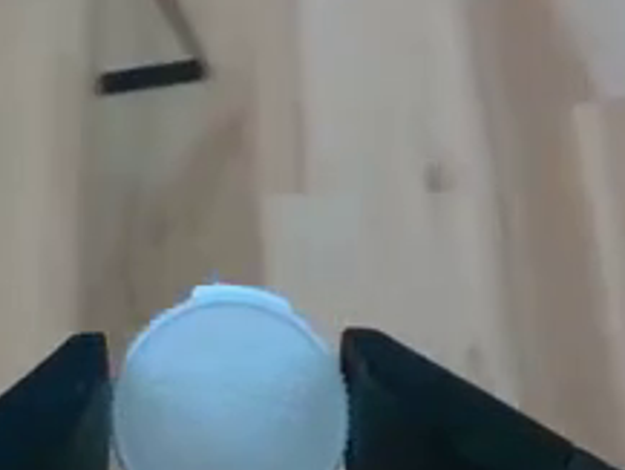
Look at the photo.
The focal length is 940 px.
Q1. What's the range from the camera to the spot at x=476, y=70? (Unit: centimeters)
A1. 41.9 cm, roughly.

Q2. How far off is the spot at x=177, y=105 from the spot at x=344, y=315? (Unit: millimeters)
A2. Straight line: 127 mm.

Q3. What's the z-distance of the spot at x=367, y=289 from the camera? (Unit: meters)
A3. I'd estimate 0.394 m.

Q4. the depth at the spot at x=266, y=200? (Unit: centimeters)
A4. It's roughly 41.1 cm from the lens.

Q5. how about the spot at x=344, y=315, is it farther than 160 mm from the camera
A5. yes

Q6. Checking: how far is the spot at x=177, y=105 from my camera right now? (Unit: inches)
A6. It's roughly 17.0 in from the lens.

